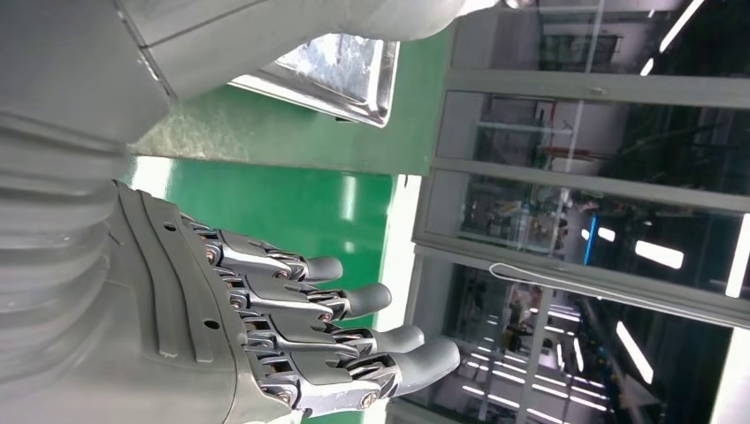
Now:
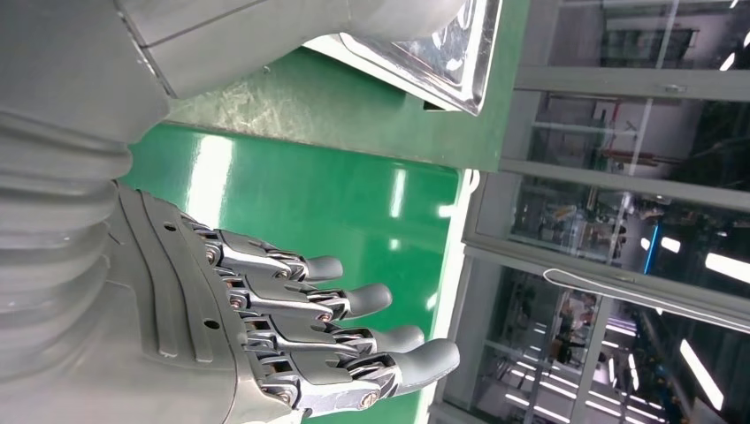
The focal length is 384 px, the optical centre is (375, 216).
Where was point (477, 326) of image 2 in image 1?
[432, 322]
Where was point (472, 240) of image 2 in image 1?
[422, 239]
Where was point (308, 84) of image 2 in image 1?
[201, 101]
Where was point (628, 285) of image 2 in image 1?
[568, 276]
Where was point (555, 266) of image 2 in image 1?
[501, 260]
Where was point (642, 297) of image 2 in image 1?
[581, 286]
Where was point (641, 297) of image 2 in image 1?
[581, 286]
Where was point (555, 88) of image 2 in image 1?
[495, 90]
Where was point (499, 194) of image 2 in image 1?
[448, 193]
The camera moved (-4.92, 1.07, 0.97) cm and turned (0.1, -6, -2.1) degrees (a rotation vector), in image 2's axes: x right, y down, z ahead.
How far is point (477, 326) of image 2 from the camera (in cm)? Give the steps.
Match in image 1: (432, 322)
Lens distortion: small
Corrected for the turn = (432, 322) rotated by (-0.1, 6, 2.1) degrees = (470, 328)
Parallax in x = 470 − 477 = -7 px, too small to triangulate
Depth ≈ 293.9 cm
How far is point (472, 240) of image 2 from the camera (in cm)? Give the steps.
Match in image 1: (422, 239)
Lens distortion: small
Corrected for the turn = (422, 239) rotated by (-0.1, 6, 2.1) degrees = (463, 243)
Parallax in x = 463 − 472 = -9 px, too small to triangulate
Depth ≈ 269.4 cm
